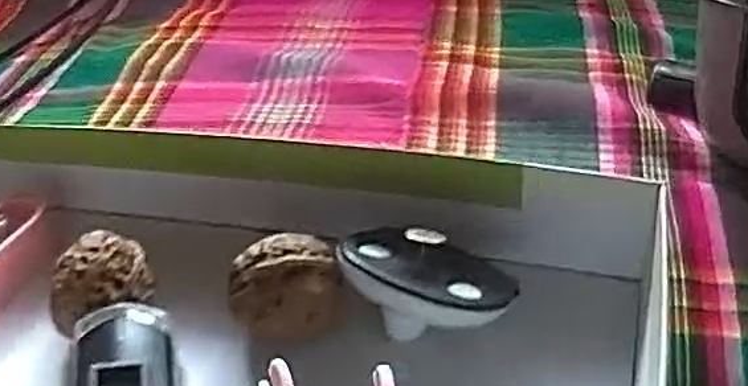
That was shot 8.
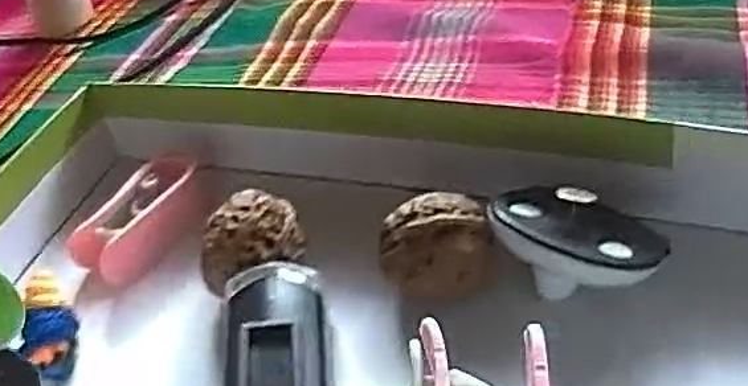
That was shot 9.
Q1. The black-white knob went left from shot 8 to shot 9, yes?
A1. no

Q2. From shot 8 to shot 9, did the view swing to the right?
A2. no

